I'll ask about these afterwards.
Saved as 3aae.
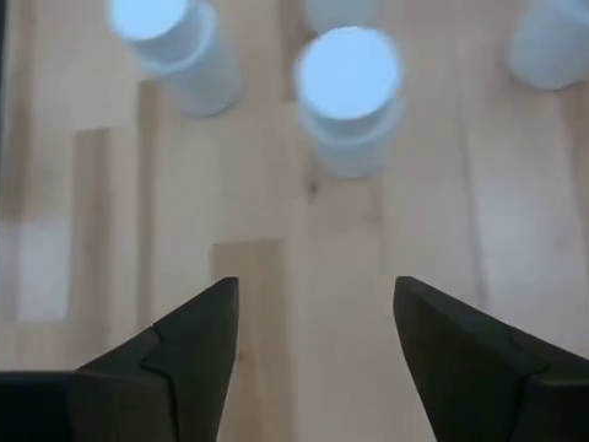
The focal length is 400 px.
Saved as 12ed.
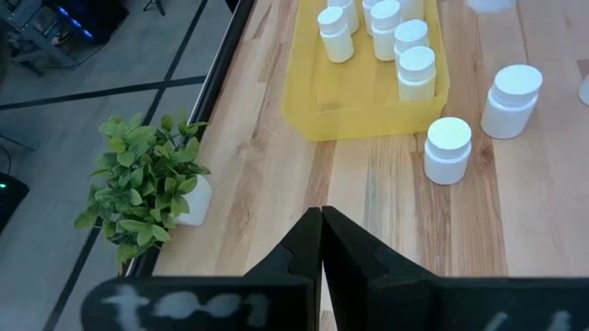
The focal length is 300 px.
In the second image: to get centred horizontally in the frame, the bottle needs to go left.
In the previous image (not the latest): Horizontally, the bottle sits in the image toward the left.
